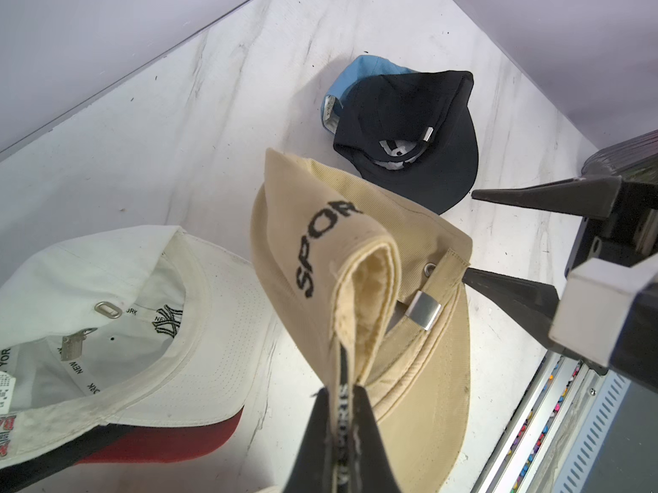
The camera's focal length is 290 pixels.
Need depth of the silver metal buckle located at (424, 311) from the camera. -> 0.198 m
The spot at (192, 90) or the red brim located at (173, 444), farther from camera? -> the spot at (192, 90)
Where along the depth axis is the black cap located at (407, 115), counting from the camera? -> 0.439 m
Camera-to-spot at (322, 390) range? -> 0.082 m
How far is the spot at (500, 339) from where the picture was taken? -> 0.425 m
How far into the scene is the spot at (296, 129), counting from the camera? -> 0.439 m
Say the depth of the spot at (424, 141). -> 0.412 m
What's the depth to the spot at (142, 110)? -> 0.406 m
